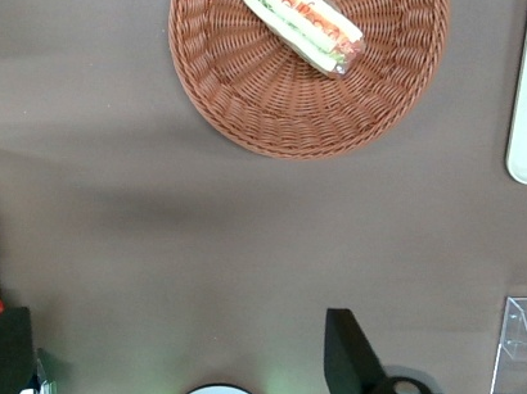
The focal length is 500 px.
Query: In which lateral direction, left or right, does the sandwich sit relative to the gripper?
Result: Right.
Query: Estimate the distance from the camera to the sandwich. (Unit: centimetres)
Result: 48.4 centimetres.
Query: Up or down, going by the wrist camera, to point the end effector at the sandwich?
Result: Up.
Query: Would moving the gripper 28 centimetres in its pointing direction leave it still before the basket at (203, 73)?
Result: Yes.
